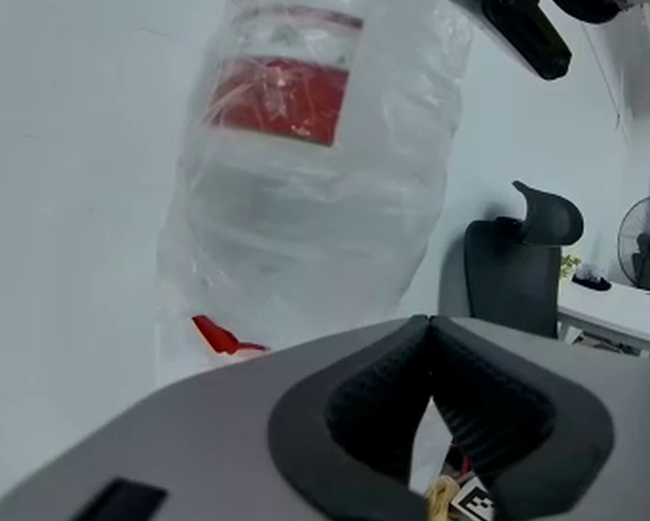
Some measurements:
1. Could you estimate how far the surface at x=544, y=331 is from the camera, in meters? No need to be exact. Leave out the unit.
0.82
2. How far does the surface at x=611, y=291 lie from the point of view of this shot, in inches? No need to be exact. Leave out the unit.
41
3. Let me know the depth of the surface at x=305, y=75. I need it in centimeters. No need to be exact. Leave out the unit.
17
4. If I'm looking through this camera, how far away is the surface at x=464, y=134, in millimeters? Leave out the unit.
569
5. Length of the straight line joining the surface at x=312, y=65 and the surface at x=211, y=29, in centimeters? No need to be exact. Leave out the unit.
26
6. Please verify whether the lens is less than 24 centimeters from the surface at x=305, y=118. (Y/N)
Y.
